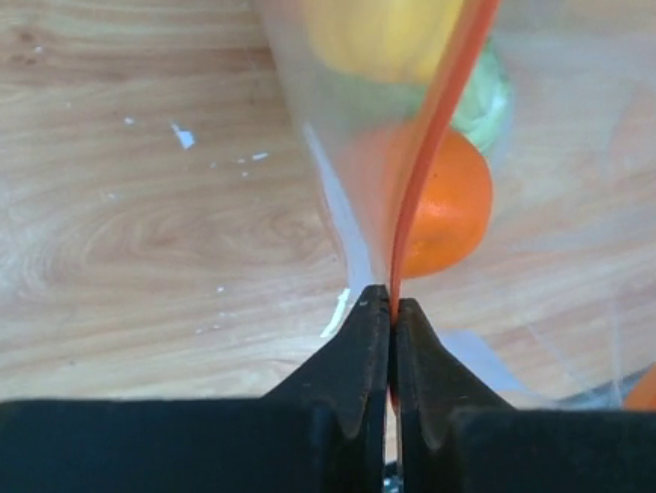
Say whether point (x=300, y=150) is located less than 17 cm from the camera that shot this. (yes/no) no
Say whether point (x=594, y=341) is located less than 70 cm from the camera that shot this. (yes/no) yes
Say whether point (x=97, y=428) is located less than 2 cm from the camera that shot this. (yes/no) no
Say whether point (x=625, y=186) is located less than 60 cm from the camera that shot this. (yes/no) yes
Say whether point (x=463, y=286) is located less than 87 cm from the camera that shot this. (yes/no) yes
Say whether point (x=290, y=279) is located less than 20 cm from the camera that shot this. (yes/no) no
